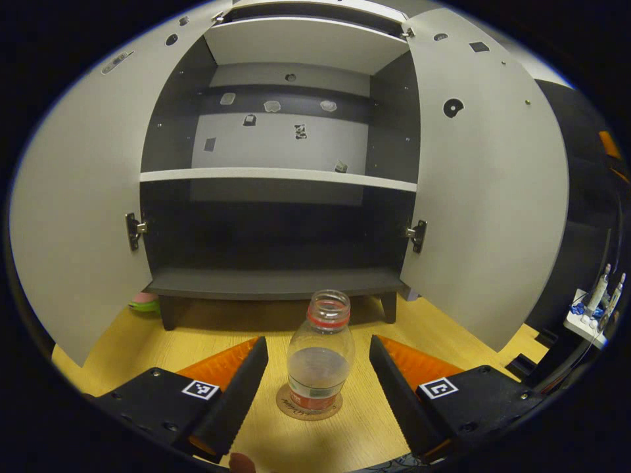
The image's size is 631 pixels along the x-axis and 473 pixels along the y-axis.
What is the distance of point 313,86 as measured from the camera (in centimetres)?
47.5

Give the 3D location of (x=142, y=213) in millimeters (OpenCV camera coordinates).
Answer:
(-259, -41, 233)

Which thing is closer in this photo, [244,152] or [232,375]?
[232,375]

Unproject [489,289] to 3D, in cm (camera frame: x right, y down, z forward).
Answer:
(20.2, 6.9, 17.6)

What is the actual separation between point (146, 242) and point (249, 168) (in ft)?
0.693

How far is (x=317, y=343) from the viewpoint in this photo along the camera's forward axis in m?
0.136

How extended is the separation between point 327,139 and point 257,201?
0.273 meters

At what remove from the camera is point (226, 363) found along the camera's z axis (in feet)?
0.319

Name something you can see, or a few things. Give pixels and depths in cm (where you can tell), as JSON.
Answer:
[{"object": "white shelf", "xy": [279, 175], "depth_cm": 26.8}, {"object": "clear uncapped bottle", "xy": [321, 351]}]

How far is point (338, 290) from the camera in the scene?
30.7 centimetres

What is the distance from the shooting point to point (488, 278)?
179 mm

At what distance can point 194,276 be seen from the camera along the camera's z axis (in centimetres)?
30.0

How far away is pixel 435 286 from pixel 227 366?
28.5cm

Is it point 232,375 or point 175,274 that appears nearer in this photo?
point 232,375

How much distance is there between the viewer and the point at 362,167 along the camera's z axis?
582 mm

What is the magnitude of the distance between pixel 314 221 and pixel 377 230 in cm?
17.5

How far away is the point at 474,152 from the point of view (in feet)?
0.637

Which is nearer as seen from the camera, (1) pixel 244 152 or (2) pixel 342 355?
(2) pixel 342 355
